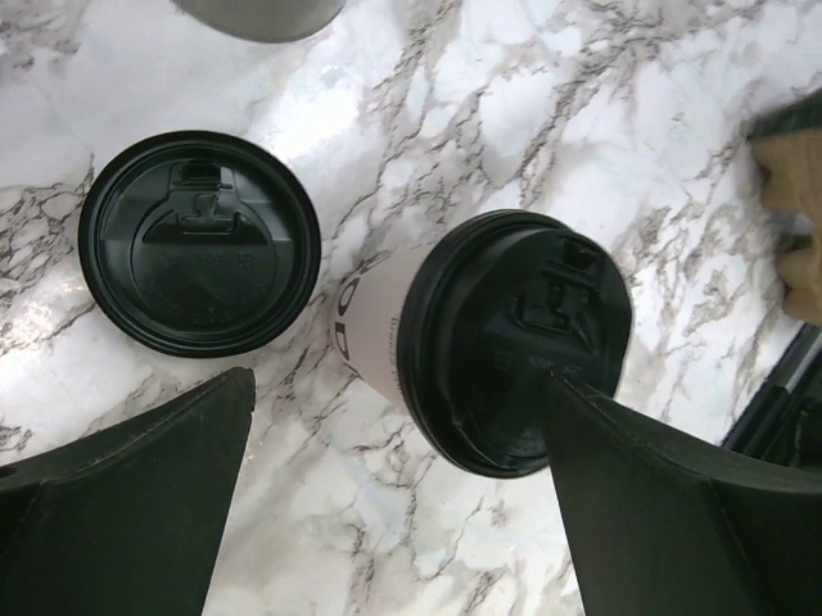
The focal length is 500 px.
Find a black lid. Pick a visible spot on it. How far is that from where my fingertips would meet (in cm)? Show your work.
Where the fingertips would meet: pixel (392, 377), depth ≈ 14.9 cm
Black lid: pixel (201, 230), depth ≈ 21.2 cm
Forward = object depth − fingertip depth = 21.2 − 14.9 = 6.3 cm
Right of the fingertips ≈ -8.4 cm
Down from the fingertips ≈ -5.4 cm
Total distance = √(forward² + right² + down²) = √(6.3² + (-8.4)² + (-5.4)²) = 11.8 cm
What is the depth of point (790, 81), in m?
0.444
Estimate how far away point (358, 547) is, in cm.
26.8
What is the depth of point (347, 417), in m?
0.259
